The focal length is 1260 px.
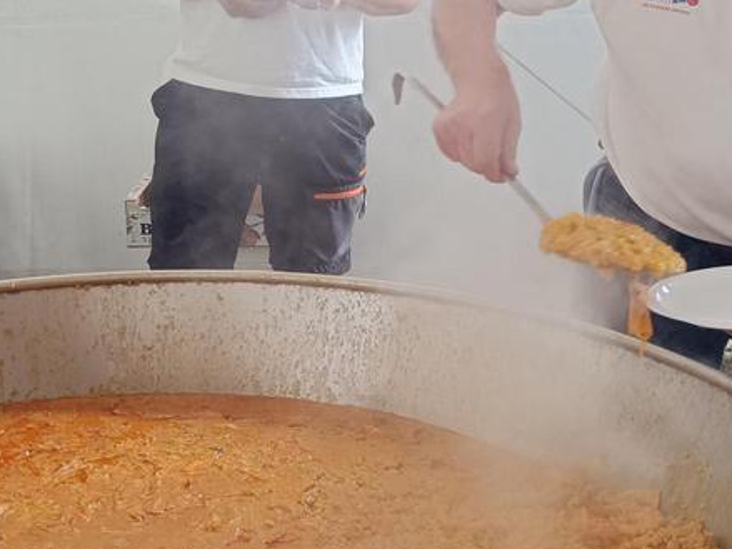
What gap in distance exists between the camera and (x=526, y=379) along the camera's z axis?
2.11 meters

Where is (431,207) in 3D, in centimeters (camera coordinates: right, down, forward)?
(23, -23, 434)

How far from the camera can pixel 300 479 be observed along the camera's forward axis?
6.70 feet

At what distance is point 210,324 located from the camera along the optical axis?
93.1 inches

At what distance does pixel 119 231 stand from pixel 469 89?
8.97 feet

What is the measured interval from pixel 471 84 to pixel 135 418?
0.85 m

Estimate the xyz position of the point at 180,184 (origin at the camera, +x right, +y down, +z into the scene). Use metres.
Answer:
(-0.51, -0.25, 3.47)

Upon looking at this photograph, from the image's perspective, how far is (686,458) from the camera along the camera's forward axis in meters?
1.86

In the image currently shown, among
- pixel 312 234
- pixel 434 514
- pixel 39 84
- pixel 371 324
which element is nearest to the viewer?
pixel 434 514

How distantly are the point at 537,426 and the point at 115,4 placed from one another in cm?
271

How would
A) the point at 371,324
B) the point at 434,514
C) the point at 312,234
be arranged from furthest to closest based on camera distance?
the point at 312,234
the point at 371,324
the point at 434,514

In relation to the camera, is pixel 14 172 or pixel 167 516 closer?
pixel 167 516

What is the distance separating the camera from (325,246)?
360cm

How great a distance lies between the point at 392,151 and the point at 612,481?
2.47 meters

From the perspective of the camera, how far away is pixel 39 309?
2.32m

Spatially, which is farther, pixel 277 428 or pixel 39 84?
pixel 39 84

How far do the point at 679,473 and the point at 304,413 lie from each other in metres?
0.72

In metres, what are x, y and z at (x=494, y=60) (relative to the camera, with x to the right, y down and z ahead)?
(0.22, -0.37, 2.14)

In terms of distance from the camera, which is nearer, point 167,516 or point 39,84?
point 167,516

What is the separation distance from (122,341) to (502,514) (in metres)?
0.85

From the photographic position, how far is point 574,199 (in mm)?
4291

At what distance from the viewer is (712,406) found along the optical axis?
5.88 ft

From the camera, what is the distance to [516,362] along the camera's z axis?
2.12 metres
